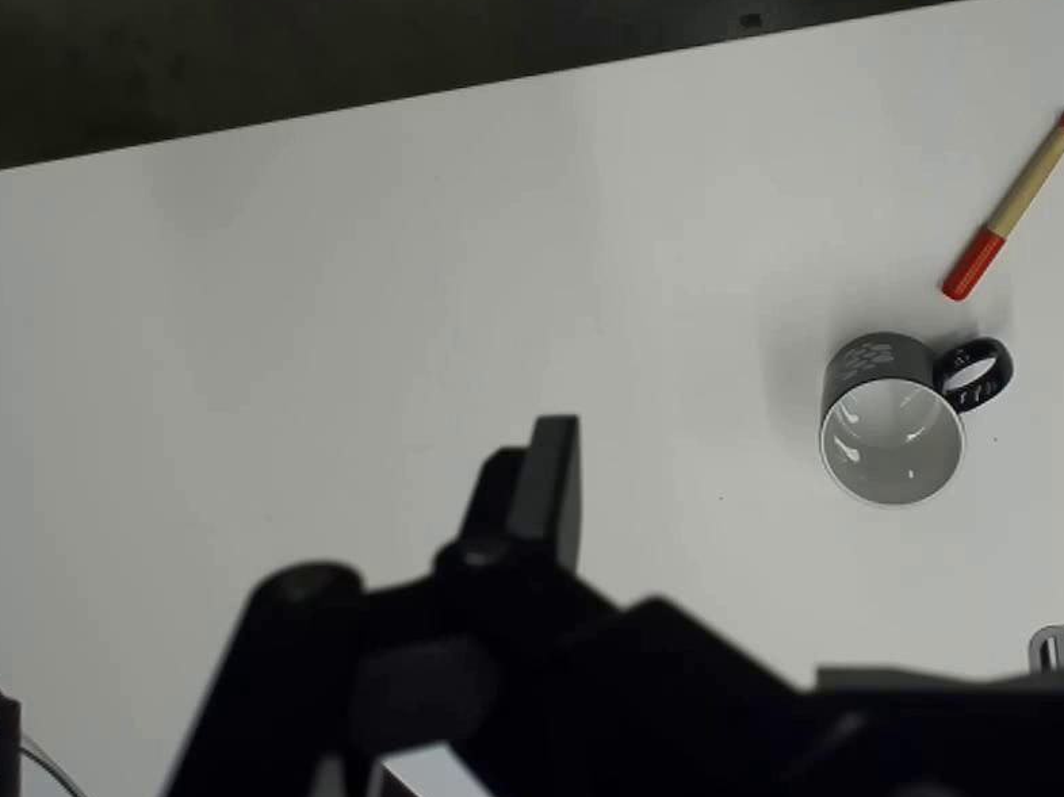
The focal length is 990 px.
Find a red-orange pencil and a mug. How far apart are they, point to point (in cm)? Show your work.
Red-orange pencil: pixel (990, 238), depth ≈ 64.3 cm
Mug: pixel (894, 444), depth ≈ 66.5 cm
Offset in the image plane ≈ 14.7 cm
Depth offset = 66.5 − 64.3 = 2.2 cm
Total distance = √(offset in the image plane² + depth offset²) = √(14.7² + 2.2²) = 14.9 cm
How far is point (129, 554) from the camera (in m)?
0.869
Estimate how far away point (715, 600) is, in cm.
76.5
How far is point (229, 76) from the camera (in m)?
1.608
